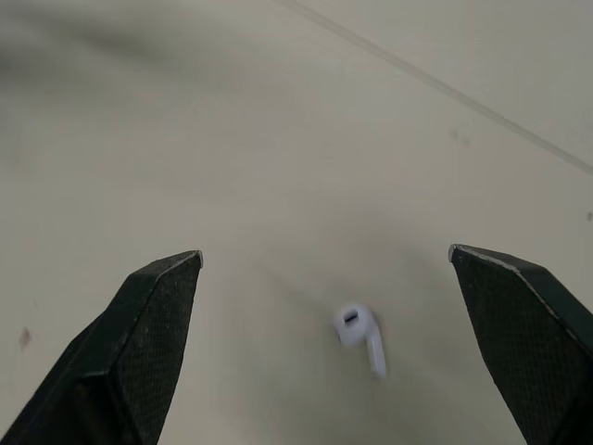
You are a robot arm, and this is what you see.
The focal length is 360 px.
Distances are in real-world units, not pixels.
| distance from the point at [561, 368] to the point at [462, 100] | 16.5 cm |
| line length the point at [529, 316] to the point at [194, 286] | 7.8 cm |
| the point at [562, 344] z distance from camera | 6.0 cm |
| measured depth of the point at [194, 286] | 9.9 cm |
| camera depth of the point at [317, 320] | 15.4 cm |
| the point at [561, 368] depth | 6.1 cm |
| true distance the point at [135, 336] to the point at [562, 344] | 7.3 cm |
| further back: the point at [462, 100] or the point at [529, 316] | The point at [462, 100] |
